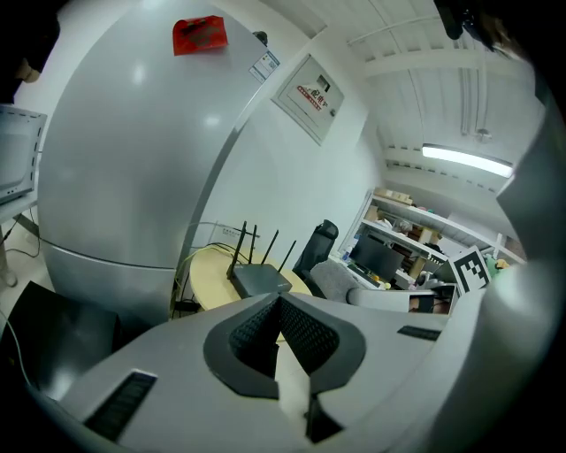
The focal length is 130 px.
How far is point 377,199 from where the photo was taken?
1.940m

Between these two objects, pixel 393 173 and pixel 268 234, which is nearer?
pixel 268 234

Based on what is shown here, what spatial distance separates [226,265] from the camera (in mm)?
555

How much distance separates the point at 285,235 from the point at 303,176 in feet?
1.579

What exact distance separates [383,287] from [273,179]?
69.74 inches

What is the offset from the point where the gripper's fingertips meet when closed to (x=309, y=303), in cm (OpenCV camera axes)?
(1.1, -0.1, -2.9)

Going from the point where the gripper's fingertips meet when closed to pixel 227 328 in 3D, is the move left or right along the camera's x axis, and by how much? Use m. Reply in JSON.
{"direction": "left", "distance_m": 0.034}

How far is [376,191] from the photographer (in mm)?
1928

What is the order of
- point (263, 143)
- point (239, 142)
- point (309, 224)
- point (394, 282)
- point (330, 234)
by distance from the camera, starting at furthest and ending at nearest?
point (394, 282) > point (330, 234) > point (309, 224) > point (263, 143) > point (239, 142)

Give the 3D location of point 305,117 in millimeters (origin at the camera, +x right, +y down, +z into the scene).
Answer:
(170, -739, 761)

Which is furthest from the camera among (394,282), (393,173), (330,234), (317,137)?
(393,173)

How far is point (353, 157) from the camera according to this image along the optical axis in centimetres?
153.1

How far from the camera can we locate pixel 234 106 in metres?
0.310

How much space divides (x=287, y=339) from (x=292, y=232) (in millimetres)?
1011

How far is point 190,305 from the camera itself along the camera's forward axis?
0.826 meters

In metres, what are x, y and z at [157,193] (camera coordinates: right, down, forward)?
(-0.340, -0.088, 0.287)

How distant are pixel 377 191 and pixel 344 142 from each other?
1.373m

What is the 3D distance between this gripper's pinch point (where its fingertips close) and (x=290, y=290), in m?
0.572

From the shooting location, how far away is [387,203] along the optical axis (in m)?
1.806

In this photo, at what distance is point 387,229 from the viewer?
1773 millimetres

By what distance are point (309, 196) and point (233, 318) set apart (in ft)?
3.486

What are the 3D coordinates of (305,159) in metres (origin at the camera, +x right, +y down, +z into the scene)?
(0.179, -0.472, 0.899)

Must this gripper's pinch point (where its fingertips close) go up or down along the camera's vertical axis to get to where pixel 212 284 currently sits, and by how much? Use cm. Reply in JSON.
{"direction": "down", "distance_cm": 15.2}

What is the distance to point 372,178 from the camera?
2.029 m

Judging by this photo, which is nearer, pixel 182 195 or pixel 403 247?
pixel 182 195

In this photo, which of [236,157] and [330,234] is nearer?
[236,157]

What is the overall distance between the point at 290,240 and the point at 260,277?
0.621m
